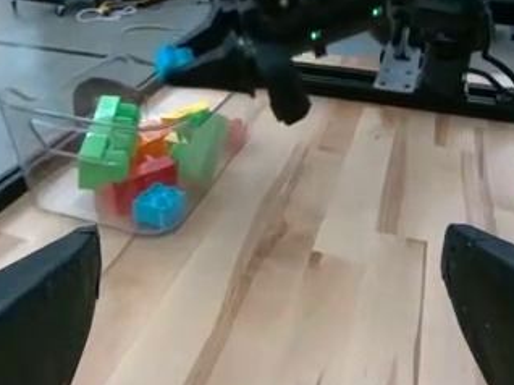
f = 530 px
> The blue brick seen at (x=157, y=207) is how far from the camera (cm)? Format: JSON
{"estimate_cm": 42.9}
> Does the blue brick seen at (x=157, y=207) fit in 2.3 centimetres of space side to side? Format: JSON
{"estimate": false}
